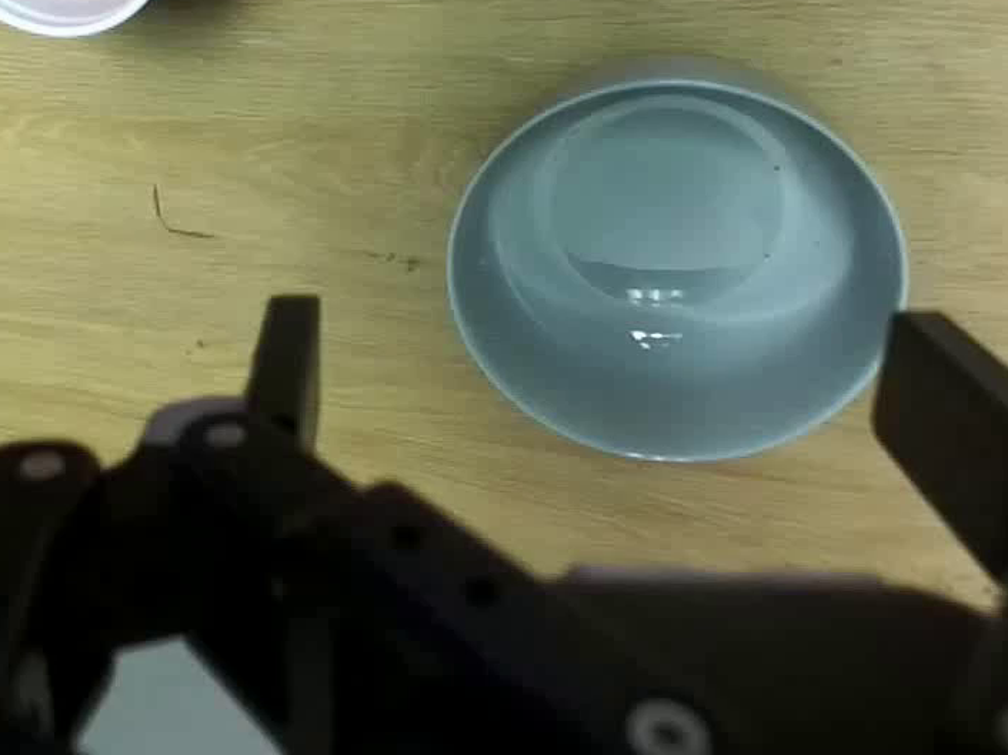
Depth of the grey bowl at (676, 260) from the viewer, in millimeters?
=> 478 millimeters
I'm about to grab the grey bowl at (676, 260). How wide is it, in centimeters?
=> 17.5 centimeters
